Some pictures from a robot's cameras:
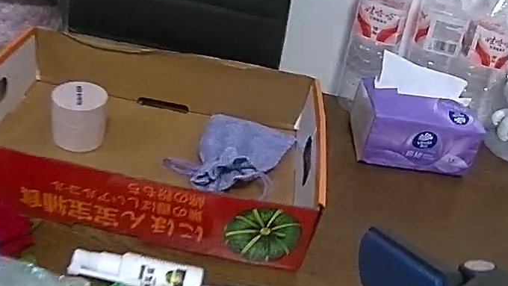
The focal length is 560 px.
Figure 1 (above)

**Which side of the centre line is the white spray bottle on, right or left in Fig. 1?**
left

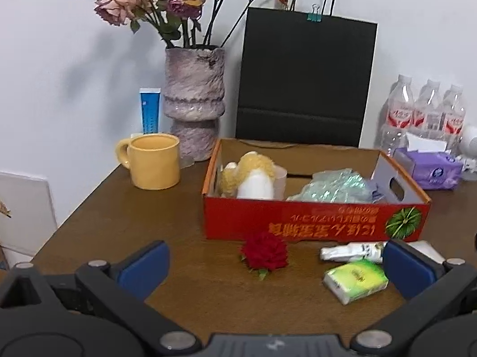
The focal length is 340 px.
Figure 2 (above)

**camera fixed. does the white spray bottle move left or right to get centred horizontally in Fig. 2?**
left

